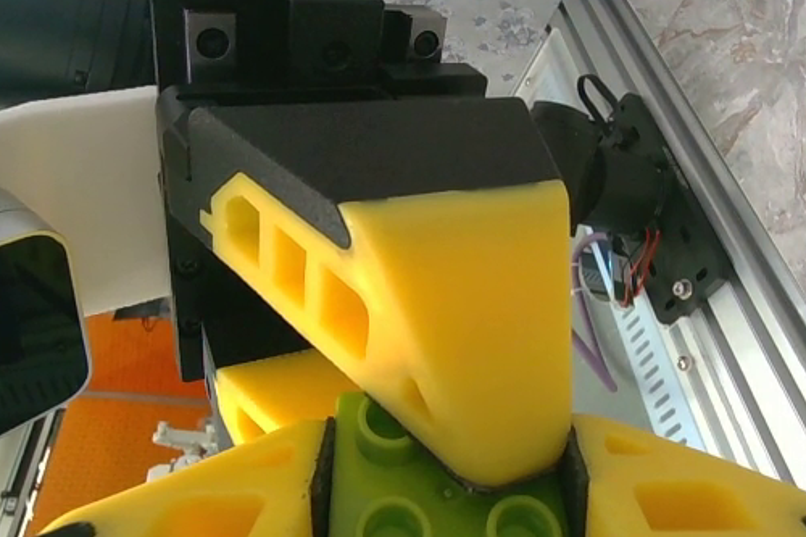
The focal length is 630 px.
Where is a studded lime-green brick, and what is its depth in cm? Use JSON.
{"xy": [410, 534], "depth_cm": 7.7}
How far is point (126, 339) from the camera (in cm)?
365.6
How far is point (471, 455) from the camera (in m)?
0.077
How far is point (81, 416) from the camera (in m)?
3.478
